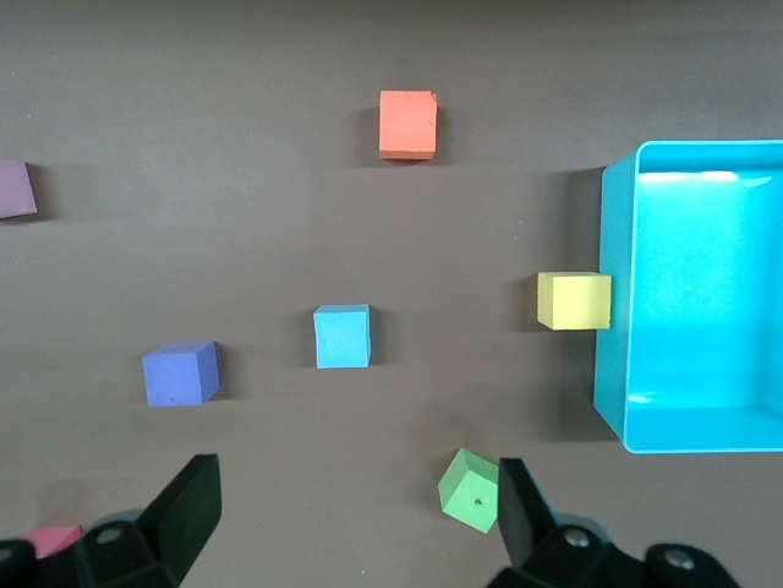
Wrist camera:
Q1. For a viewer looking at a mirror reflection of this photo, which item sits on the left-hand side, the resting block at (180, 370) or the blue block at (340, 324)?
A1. the blue block

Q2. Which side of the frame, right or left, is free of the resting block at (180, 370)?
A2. right

